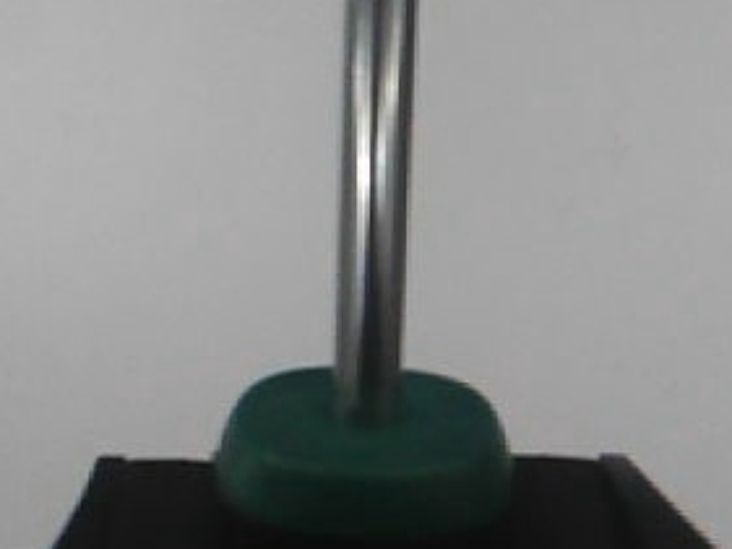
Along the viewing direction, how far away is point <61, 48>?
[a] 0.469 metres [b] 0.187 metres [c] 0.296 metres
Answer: [a]
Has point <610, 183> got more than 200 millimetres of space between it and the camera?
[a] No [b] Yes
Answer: [b]
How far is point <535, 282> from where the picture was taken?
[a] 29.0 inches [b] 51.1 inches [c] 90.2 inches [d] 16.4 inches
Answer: [d]
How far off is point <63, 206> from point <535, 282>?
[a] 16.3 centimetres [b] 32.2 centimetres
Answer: [a]
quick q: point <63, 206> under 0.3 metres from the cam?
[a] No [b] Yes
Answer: [a]
